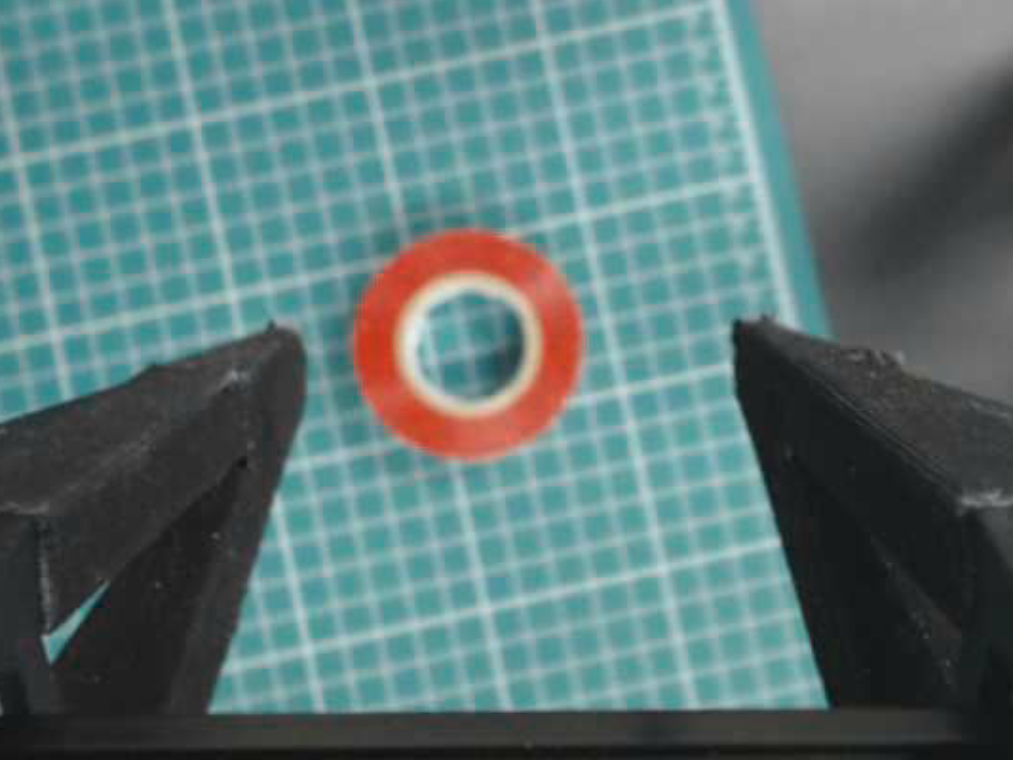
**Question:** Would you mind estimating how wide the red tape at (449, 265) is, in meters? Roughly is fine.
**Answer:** around 0.06 meters

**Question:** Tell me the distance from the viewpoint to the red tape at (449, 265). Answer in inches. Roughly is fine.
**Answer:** around 13 inches

